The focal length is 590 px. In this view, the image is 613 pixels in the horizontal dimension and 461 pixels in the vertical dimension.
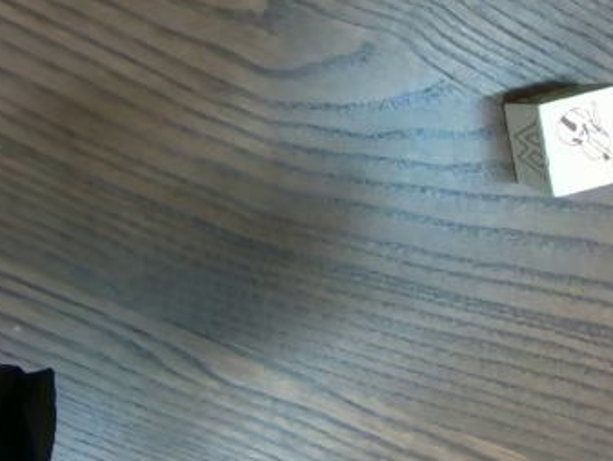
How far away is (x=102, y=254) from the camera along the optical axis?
8.39 inches

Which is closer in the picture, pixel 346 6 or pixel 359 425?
pixel 346 6

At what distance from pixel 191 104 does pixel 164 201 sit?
3.5cm

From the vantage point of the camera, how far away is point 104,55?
0.653 ft

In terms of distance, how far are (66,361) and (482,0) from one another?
0.198 m

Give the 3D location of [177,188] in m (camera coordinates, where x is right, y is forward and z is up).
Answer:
(-0.045, 0.210, 0.015)

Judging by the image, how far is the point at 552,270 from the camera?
226 mm

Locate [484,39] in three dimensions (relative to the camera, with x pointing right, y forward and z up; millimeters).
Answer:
(64, 206, 68)

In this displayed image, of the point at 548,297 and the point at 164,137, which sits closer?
the point at 164,137

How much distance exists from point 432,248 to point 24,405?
155 millimetres

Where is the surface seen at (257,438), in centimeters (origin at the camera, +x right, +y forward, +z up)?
(-1.9, 23.2, -7.9)

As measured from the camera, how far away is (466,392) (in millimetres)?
234

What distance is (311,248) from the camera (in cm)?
21.8

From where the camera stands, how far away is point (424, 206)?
0.713 feet

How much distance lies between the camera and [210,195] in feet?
0.693

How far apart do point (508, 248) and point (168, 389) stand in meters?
0.138

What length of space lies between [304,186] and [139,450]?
0.118m

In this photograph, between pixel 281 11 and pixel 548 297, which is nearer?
pixel 281 11

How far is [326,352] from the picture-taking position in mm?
227

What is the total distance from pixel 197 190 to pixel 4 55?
3.07 inches

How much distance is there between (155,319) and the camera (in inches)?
8.64
